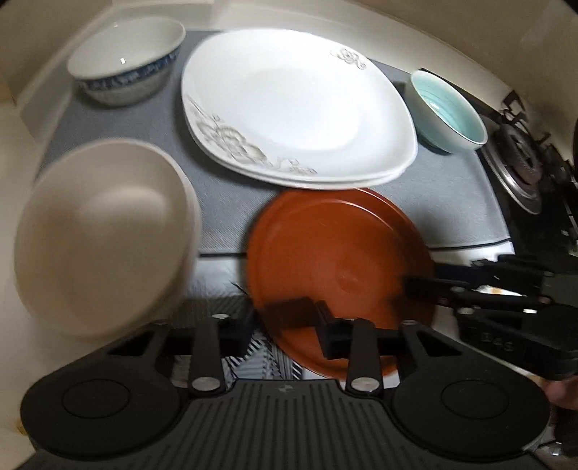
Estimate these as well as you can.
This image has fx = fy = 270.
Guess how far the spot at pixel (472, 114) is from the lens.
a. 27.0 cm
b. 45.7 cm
a
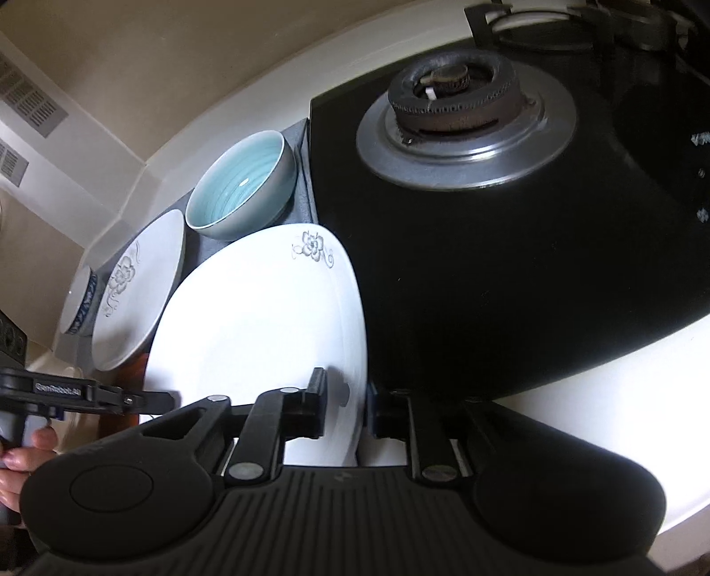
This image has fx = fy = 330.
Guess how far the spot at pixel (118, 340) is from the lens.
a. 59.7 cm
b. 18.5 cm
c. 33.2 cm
c
